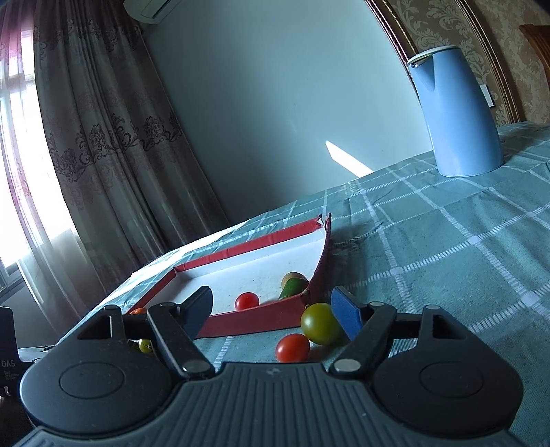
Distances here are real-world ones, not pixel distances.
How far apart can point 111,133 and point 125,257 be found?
0.609m

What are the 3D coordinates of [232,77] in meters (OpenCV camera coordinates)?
(-0.207, -0.791, 1.165)

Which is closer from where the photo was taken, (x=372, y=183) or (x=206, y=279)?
(x=206, y=279)

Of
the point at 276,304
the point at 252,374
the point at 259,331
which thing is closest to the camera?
the point at 252,374

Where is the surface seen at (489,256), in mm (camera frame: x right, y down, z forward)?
(195, 25, 168)

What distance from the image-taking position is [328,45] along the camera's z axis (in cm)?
89.7

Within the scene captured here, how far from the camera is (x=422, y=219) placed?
292 mm

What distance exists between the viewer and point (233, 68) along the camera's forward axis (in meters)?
1.144

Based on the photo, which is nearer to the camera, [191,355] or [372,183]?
[191,355]

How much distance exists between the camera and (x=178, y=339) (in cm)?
6.7

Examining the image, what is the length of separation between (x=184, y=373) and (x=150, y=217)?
1.251 metres

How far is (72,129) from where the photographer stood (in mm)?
879

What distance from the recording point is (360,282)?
0.245 m

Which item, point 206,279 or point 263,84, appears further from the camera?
point 263,84

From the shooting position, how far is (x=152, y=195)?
1.165m

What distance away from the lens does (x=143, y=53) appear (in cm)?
124.3

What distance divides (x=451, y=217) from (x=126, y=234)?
1.174 metres

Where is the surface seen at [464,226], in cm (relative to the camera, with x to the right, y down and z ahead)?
(21.6, -0.3, 23.0)

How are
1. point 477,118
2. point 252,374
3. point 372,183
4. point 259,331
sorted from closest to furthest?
point 252,374 → point 259,331 → point 477,118 → point 372,183

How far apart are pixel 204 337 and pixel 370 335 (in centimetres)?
24.5

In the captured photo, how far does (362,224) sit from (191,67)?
140.3 centimetres

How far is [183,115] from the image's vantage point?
139.3 centimetres

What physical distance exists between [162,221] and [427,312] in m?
1.269
